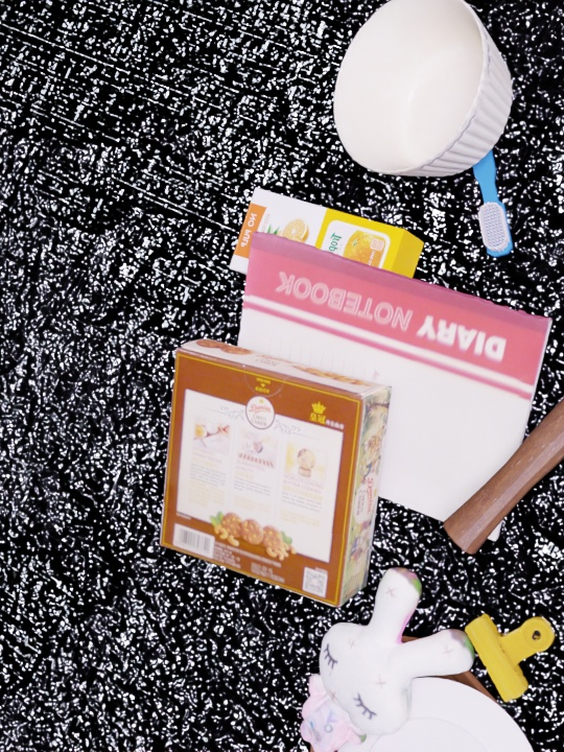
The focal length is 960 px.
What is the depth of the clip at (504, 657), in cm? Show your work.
Edges: (479, 615), (522, 694)
Physical span: about 5.6 cm
Span in pixels = sqrt((522 - 479)^2 + (694 - 615)^2) = 90 px
Distance from the camera = focal length * physical span / span in pixels = 960 * 5.6 / 90 = 59.7 cm
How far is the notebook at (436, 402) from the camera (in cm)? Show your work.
Edges: (238, 341), (527, 428)
Physical span: about 19.5 cm
Span in pixels = sqrt((527 - 238)^2 + (428 - 341)^2) = 302 px
Distance from the camera = focal length * physical span / span in pixels = 960 * 19.5 / 302 = 62.0 cm
